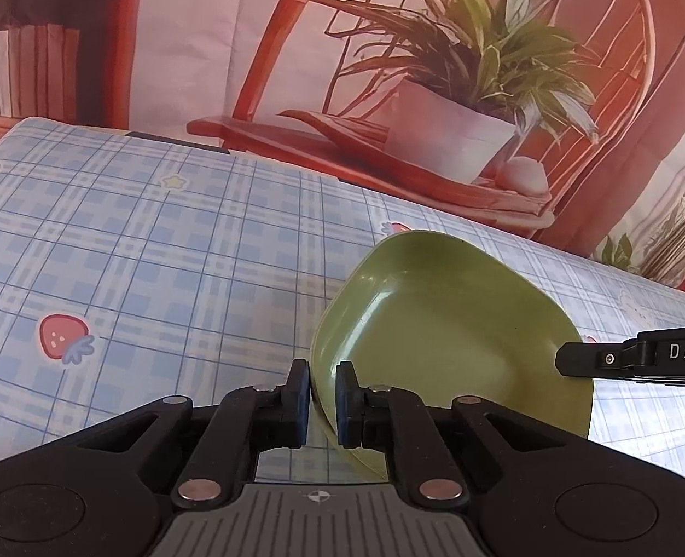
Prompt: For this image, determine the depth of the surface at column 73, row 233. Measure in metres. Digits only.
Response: 0.194

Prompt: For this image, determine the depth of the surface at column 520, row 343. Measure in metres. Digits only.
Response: 0.225

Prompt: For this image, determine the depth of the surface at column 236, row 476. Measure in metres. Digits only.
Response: 0.062

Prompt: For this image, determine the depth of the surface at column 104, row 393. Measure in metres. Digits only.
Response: 0.147

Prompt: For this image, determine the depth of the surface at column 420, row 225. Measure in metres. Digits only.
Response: 0.314

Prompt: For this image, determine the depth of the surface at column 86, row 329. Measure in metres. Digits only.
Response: 0.162

